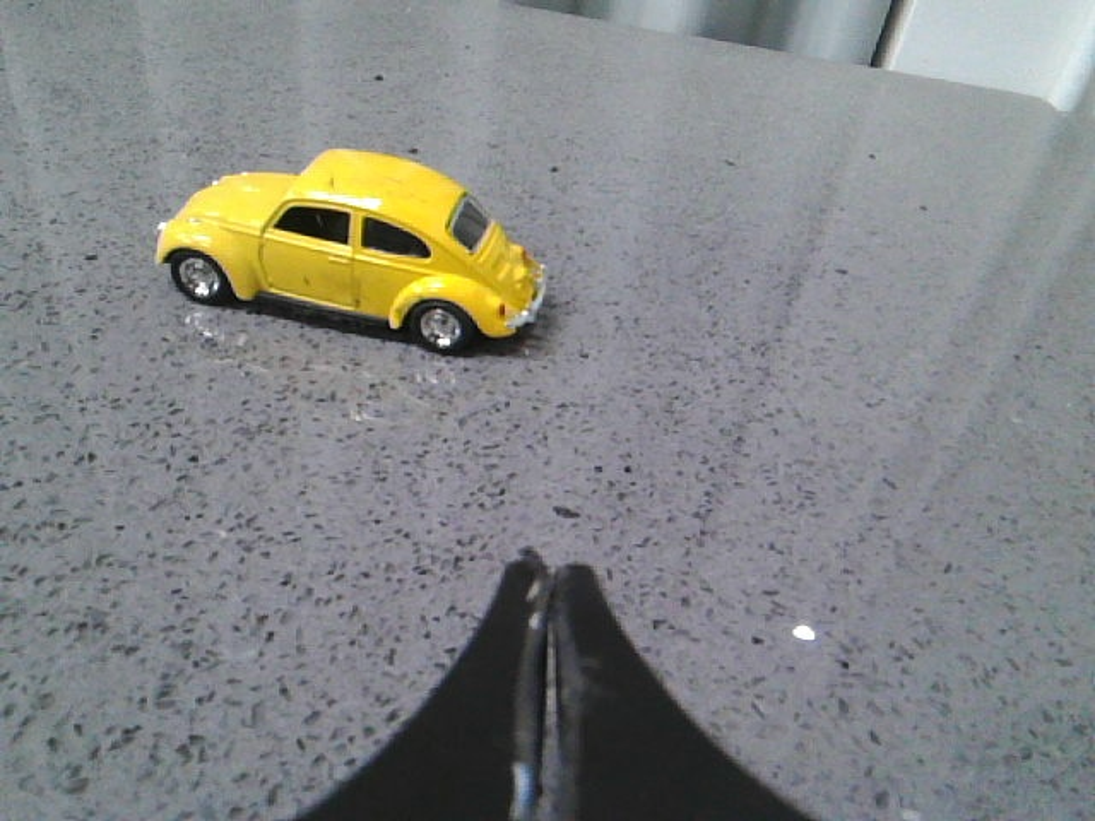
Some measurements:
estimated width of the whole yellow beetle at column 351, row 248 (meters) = 0.047
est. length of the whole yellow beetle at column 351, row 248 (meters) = 0.105
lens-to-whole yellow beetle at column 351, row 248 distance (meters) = 0.226
